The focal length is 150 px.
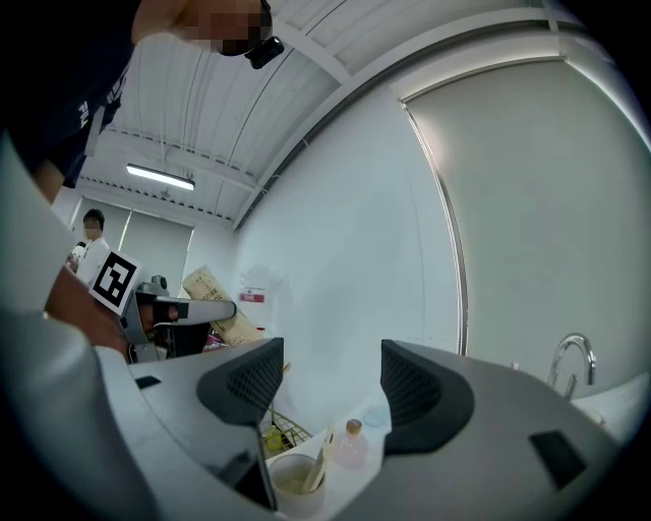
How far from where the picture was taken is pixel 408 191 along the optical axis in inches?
20.82

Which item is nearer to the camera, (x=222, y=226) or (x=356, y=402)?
(x=356, y=402)

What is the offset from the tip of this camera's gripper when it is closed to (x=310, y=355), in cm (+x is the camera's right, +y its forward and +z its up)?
(-8.1, 62.2, -42.7)

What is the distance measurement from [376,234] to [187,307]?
2.005ft

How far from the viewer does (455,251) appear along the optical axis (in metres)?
0.383

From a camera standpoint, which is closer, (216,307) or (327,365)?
(216,307)

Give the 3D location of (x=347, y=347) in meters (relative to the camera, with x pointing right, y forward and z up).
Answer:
(0.080, 0.579, -0.343)

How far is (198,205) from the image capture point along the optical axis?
2891mm

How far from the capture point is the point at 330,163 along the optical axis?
1.024 metres

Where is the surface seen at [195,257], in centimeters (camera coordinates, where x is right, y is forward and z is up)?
(-318.7, 306.5, 12.6)

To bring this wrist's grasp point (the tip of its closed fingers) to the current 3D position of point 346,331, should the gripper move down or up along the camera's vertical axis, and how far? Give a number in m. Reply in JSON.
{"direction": "down", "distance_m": 0.227}

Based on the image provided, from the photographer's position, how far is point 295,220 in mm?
1204

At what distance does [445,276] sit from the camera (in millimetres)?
387

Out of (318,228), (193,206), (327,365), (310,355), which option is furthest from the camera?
(193,206)

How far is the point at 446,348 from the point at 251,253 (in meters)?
2.247

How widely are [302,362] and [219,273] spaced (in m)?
3.665

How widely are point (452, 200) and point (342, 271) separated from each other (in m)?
0.590

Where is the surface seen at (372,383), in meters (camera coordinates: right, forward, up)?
(0.161, 0.458, -0.429)

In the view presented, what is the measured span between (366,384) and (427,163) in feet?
2.865

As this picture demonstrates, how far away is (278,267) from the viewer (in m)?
1.249

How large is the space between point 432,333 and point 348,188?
2.538 feet

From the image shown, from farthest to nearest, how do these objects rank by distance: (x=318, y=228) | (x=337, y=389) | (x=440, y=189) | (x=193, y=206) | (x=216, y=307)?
1. (x=193, y=206)
2. (x=318, y=228)
3. (x=337, y=389)
4. (x=440, y=189)
5. (x=216, y=307)

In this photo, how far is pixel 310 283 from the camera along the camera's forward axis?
0.857 m

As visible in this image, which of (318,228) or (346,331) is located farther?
(318,228)

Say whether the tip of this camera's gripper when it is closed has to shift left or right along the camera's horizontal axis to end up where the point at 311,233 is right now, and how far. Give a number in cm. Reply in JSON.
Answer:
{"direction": "left", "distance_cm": 9.4}

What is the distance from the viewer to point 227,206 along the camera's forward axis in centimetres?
302.8

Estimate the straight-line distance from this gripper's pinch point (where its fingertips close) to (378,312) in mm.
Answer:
470
